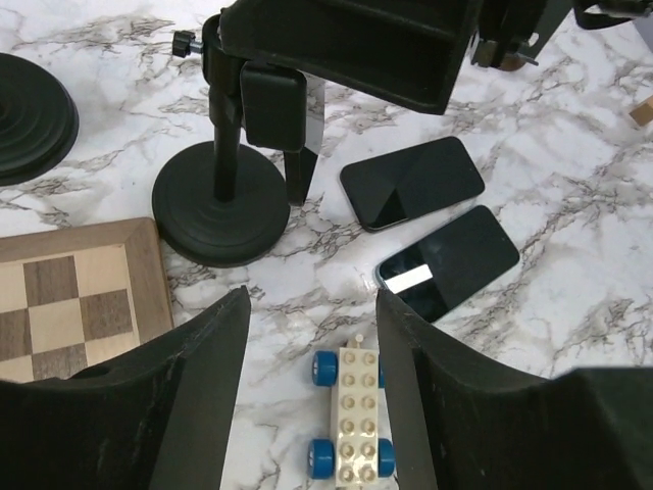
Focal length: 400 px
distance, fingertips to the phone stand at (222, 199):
0.198 m.
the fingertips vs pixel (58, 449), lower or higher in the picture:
Higher.
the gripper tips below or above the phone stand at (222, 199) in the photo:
Below.
